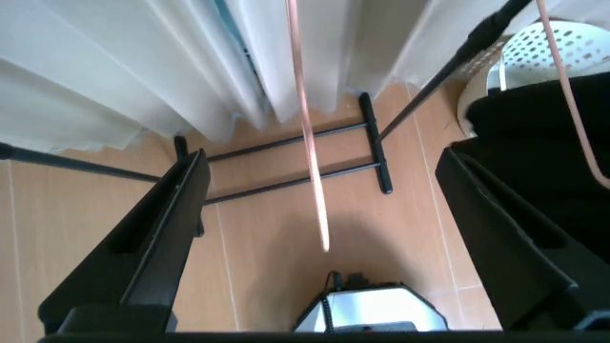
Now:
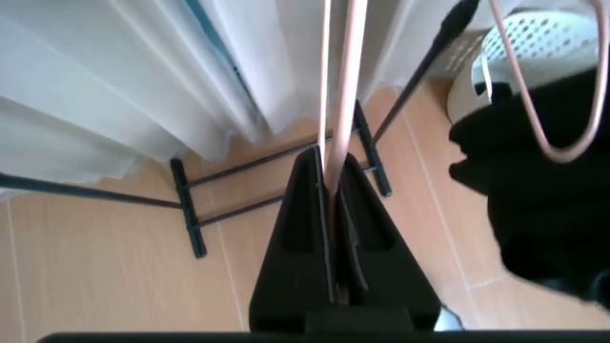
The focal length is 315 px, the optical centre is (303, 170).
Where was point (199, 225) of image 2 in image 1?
[198, 204]
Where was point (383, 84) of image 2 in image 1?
[395, 80]
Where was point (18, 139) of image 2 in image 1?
[22, 105]
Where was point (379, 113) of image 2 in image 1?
[388, 110]
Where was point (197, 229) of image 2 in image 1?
[196, 208]
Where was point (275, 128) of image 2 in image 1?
[282, 116]
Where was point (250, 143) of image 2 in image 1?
[255, 128]
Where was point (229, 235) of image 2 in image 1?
[227, 218]
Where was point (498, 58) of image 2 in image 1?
[515, 65]
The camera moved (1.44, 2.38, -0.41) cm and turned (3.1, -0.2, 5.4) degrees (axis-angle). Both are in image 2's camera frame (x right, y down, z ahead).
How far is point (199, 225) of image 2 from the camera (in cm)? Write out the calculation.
In image 1: (198, 204)
Lens distortion: small
With the camera's turn undone = (198, 204) rotated by (-3.1, 0.2, -5.4) degrees = (203, 231)
Parallax in y = 231 - 225 = 6 px, too small to triangulate
Estimated depth: about 121.1 cm
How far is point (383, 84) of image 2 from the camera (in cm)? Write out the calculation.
In image 1: (395, 80)
Lens distortion: small
With the camera's turn undone = (395, 80) rotated by (-3.1, 0.2, -5.4) degrees = (387, 90)
Parallax in y = 90 - 84 = 6 px, too small to triangulate
Estimated depth: about 127.4 cm
